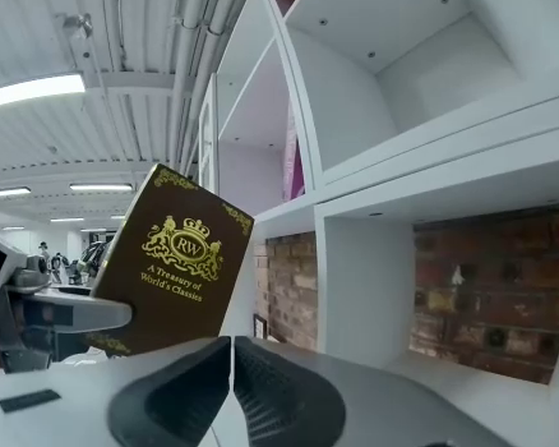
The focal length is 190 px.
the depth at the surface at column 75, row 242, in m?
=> 2.44 m
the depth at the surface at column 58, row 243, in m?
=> 2.22 m
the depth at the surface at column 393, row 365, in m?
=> 0.25 m
